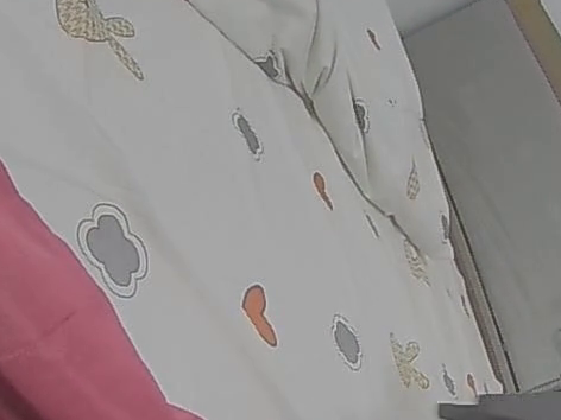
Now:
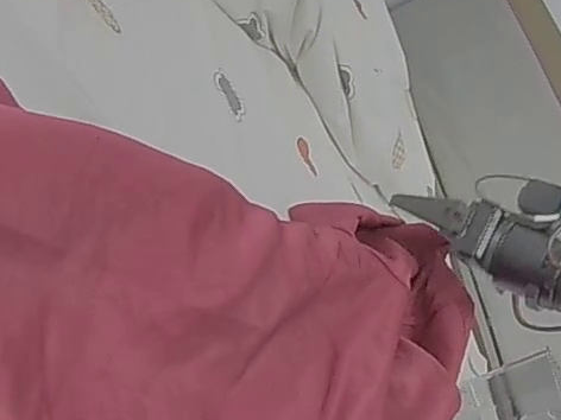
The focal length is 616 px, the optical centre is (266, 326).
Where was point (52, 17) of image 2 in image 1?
[72, 64]
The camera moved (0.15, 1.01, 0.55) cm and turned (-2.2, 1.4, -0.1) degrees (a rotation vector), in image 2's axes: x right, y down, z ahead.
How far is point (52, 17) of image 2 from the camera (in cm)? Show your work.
Match in image 1: (72, 64)
Lens distortion: too large to triangulate
Depth ≈ 30.2 cm
